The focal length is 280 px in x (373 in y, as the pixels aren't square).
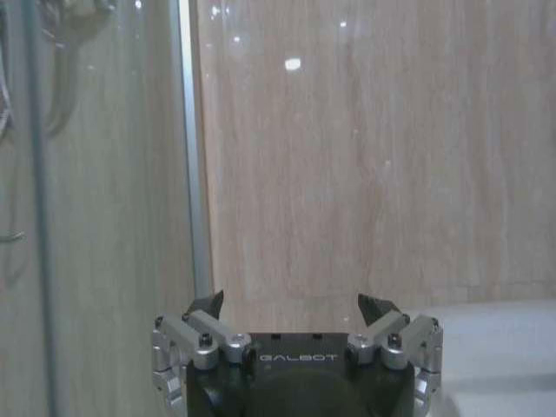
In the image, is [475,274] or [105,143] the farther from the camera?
[105,143]

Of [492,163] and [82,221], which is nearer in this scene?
[492,163]

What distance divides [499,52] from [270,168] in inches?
20.06

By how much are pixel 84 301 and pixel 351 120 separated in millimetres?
680

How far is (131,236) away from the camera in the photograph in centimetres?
64.1

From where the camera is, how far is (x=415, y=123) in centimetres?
58.1

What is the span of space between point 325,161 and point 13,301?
0.769 meters

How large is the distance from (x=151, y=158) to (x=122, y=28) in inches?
9.96

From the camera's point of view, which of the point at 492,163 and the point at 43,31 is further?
the point at 43,31

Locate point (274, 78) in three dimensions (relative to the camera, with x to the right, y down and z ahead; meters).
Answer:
(-0.012, -0.229, 0.619)

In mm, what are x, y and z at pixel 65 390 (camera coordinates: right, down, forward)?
(-495, 302, 638)

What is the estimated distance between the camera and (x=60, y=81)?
0.671m

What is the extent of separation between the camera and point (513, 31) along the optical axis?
1.855 ft

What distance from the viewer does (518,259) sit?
54.2 centimetres

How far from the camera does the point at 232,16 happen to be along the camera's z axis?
63.4cm

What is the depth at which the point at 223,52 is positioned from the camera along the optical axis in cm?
63.2

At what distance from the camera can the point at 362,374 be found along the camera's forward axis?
0.113 metres

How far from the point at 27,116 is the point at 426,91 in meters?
0.927

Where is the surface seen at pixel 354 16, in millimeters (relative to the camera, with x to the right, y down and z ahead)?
(163, -328, 607)

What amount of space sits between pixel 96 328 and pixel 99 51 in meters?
0.495

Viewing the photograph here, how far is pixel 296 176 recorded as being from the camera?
604 mm
